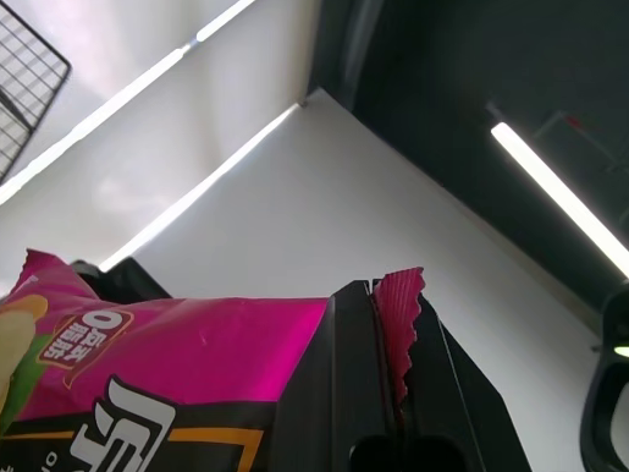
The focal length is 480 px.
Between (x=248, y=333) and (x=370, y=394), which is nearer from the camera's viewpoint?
(x=370, y=394)

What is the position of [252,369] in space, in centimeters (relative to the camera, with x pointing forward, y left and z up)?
(9.9, 1.3, -2.8)

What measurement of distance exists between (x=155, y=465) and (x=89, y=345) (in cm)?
5.1

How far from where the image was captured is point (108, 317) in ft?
0.46

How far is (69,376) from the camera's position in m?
0.12

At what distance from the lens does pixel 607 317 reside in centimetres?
25.4

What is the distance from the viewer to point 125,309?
0.14 m

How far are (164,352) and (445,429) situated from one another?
2.77 inches

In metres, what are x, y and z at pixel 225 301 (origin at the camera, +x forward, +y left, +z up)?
(0.113, 0.021, -0.016)

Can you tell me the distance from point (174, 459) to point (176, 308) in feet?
0.14

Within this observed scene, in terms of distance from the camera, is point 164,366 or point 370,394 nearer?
point 370,394

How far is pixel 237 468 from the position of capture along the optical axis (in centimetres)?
8.7

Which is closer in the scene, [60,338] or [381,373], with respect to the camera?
[381,373]

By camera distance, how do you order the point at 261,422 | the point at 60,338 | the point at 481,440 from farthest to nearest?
1. the point at 60,338
2. the point at 261,422
3. the point at 481,440

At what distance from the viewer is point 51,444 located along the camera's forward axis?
0.345 feet

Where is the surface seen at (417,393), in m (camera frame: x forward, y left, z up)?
(0.067, -0.014, -0.022)

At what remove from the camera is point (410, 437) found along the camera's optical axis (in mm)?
63

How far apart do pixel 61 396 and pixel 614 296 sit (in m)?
0.26

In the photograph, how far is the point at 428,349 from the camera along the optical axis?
0.07m

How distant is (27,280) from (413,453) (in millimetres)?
152

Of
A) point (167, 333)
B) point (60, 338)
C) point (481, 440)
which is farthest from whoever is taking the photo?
point (60, 338)

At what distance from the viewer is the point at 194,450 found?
3.59 inches

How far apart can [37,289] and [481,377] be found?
0.477ft
